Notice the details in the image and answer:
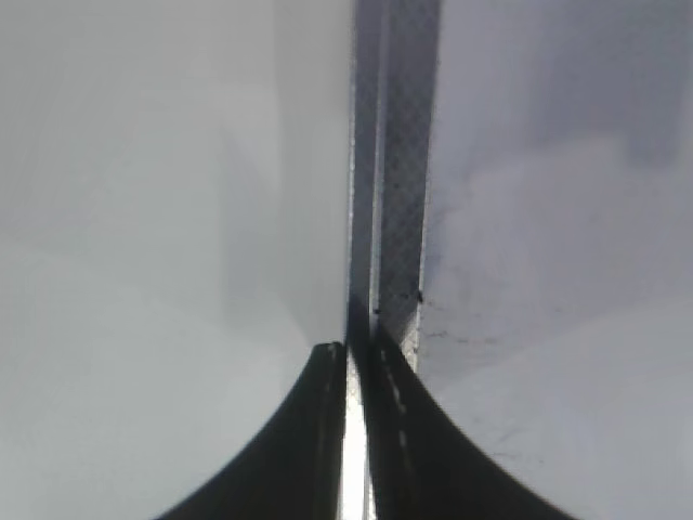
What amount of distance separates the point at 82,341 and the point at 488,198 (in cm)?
9.5

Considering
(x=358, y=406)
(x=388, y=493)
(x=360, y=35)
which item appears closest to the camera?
(x=388, y=493)

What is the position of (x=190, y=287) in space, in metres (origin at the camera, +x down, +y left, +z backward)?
(0.010, 0.035, -0.118)

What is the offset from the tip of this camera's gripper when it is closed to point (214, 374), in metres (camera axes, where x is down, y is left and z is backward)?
(-0.005, 0.033, -0.004)

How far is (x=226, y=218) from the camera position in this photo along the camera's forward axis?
11.3 centimetres

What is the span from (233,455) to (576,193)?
0.10 meters

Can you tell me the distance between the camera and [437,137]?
104 mm

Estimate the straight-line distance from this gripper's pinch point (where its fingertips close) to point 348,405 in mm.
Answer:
4

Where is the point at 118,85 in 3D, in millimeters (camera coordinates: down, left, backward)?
(-31, 45, -106)

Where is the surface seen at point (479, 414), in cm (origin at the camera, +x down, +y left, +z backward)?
(3.9, -3.0, -12.1)

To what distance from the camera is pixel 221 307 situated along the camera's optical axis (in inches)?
4.69

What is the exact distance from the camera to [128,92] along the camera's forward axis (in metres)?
0.11

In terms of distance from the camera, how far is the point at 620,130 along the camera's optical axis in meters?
0.10

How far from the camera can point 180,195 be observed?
112 millimetres

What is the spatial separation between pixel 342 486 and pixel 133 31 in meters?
0.11

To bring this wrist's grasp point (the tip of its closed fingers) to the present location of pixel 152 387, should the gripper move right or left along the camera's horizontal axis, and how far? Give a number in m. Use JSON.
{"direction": "left", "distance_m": 0.048}

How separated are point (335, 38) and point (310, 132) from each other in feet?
0.06

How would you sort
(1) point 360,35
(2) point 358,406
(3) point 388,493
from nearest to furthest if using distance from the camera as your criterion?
(3) point 388,493 → (1) point 360,35 → (2) point 358,406

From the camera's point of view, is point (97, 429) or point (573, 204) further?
point (97, 429)

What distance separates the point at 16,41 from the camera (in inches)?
4.10

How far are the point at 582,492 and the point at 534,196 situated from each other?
74 mm

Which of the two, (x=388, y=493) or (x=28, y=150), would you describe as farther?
(x=28, y=150)

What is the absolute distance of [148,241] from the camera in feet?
0.38

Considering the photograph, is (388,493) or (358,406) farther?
(358,406)

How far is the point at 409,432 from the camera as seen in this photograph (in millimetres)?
81

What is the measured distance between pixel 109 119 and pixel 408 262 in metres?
0.07

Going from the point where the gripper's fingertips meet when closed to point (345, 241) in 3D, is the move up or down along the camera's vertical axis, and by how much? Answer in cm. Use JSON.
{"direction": "up", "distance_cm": 3.6}
